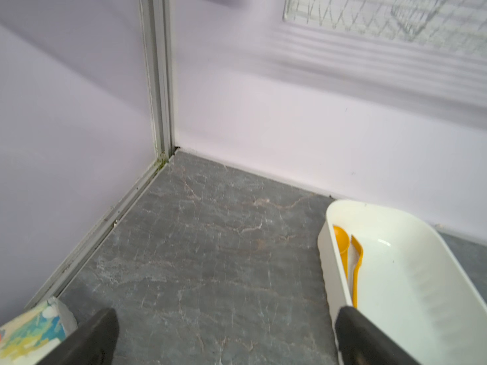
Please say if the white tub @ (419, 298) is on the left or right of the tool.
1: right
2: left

1: right

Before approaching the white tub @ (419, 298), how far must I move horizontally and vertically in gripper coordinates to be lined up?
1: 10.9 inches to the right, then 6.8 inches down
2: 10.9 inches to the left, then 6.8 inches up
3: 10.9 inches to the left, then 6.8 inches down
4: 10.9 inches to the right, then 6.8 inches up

1: 10.9 inches to the right, then 6.8 inches down

